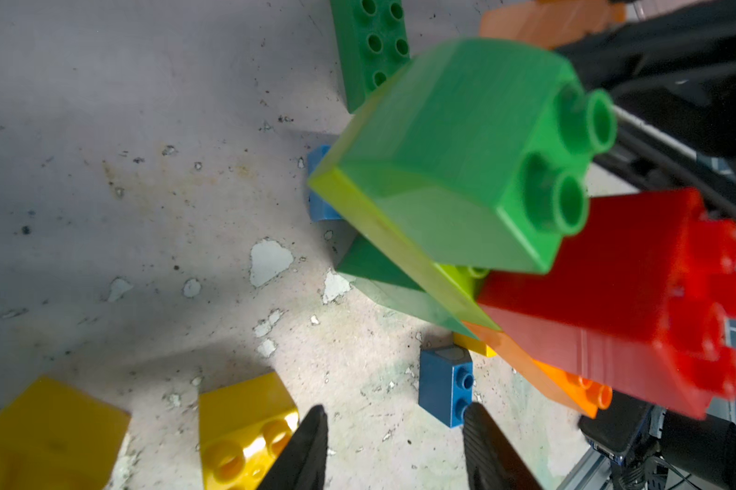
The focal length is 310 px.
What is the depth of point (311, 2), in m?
0.153
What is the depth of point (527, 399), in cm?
24.6
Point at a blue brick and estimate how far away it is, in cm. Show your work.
Location: (445, 365)
Edge pixels: (419, 385), (472, 386)
Apparent span = √((472 - 419)² + (386 - 385)²) = 53 px
Physical span ≈ 3.1 cm
Depth = focal length × physical span / apparent span = 310 × 3.1 / 53 = 18.1 cm
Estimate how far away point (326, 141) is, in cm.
15.7
